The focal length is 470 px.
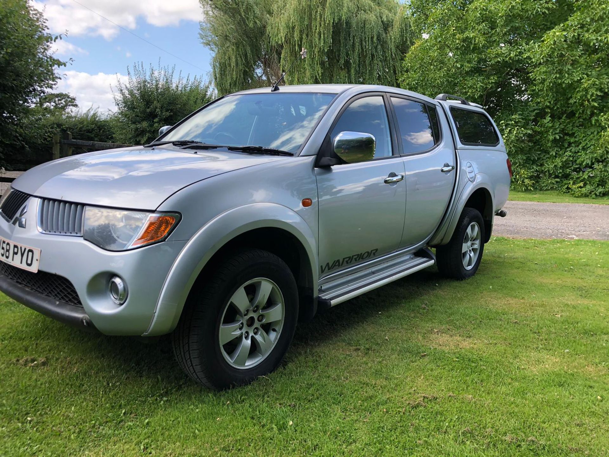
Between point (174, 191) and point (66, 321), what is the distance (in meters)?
0.82

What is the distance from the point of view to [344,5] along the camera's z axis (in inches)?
698

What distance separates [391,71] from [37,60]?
48.2 feet

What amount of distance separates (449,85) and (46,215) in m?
16.9

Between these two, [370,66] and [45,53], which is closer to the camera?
[45,53]

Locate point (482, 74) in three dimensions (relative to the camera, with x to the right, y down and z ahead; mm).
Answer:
(6354, -5496, 16594)

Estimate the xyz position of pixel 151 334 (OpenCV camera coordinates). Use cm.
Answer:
(-74, 51, 225)

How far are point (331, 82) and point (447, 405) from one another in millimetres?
18957

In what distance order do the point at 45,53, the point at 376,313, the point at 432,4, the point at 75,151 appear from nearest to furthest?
the point at 376,313 < the point at 45,53 < the point at 75,151 < the point at 432,4

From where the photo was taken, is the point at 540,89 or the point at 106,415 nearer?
the point at 106,415

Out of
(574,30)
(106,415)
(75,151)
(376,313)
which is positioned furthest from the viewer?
(574,30)

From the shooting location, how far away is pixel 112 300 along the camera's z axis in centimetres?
220

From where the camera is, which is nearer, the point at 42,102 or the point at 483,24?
the point at 42,102

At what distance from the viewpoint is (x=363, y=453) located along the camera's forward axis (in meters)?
2.12

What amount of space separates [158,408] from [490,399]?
1.78m

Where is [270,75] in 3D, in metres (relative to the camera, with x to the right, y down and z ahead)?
(-1.55, -6.91, 21.05)

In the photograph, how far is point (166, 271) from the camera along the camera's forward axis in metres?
2.18

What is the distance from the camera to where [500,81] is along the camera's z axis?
661 inches

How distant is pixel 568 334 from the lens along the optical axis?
3.53m

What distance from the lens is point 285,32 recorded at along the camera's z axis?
59.5ft

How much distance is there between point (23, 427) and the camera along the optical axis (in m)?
2.19

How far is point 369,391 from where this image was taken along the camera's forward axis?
2609 millimetres

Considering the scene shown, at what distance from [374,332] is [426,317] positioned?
60 cm
